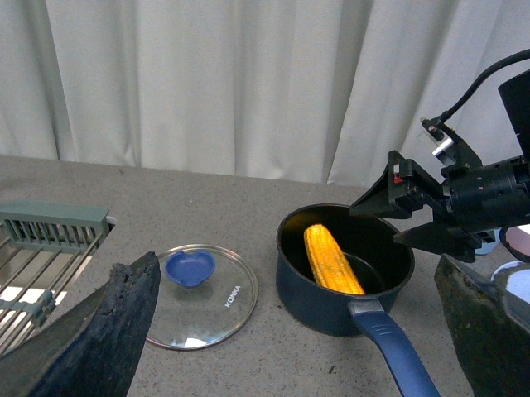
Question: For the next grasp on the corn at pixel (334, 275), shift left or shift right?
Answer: I'm going with right.

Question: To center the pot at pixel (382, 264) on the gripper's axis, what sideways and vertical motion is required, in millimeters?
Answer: Go 158mm right and 244mm down.

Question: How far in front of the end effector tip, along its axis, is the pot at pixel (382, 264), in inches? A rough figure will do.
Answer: 11in or so.

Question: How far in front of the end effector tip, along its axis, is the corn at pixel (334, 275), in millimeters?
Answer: The corn at pixel (334, 275): 221mm.

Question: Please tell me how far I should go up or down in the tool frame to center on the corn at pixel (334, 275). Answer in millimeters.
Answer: Move the gripper 206mm down.

